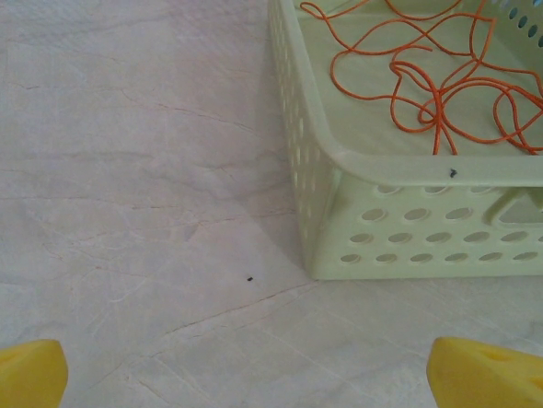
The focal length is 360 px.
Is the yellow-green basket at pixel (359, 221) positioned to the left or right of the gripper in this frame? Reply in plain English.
The yellow-green basket at pixel (359, 221) lies to the gripper's right.
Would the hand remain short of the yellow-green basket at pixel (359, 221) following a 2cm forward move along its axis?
Yes
